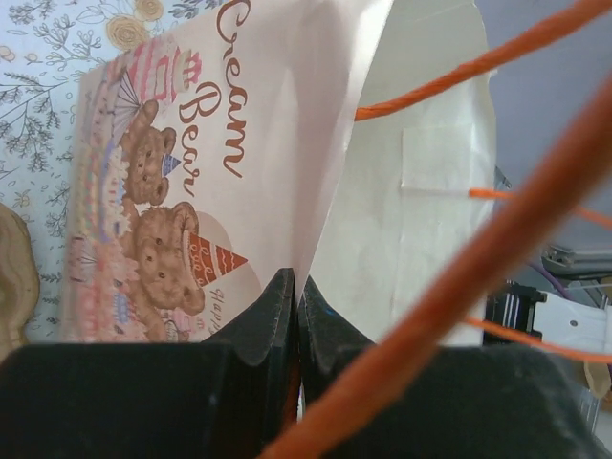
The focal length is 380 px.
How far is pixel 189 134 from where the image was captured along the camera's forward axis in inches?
7.69

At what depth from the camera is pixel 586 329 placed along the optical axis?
39.6 centimetres

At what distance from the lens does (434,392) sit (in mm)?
31

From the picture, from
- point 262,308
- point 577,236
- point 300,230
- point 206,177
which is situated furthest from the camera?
point 577,236

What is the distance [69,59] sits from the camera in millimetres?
346

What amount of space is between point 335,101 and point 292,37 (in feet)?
0.13

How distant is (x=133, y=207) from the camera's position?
9.14 inches

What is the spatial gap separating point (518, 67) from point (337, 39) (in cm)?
48.5

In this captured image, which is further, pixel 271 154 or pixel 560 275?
pixel 560 275

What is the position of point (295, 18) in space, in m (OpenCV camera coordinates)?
(-0.001, -0.088, 0.153)

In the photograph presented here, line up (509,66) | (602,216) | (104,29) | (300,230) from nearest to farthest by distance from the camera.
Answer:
(300,230)
(104,29)
(509,66)
(602,216)

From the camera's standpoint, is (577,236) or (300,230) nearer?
(300,230)

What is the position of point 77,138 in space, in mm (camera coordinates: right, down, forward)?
(-188, -81, 316)

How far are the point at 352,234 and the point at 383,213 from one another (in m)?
0.03

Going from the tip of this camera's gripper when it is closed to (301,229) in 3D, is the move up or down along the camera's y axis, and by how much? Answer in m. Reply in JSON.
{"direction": "up", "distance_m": 0.019}

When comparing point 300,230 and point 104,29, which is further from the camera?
point 104,29

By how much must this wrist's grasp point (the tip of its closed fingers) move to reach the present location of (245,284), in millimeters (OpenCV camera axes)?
(-22, 5, 18)

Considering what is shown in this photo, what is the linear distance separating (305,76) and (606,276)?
0.79m

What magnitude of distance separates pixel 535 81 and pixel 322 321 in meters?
0.57

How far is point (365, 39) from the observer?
0.439ft

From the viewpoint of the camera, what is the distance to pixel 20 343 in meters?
0.26

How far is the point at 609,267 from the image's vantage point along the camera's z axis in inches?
26.26

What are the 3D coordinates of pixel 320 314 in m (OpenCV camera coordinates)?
(0.006, 0.021, 0.096)

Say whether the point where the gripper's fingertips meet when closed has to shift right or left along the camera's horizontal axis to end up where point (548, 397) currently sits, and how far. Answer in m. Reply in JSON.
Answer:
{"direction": "right", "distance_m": 0.022}

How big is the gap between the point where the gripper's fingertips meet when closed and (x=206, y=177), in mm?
74

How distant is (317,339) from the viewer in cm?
7.8

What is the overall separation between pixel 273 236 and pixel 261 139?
1.77 inches
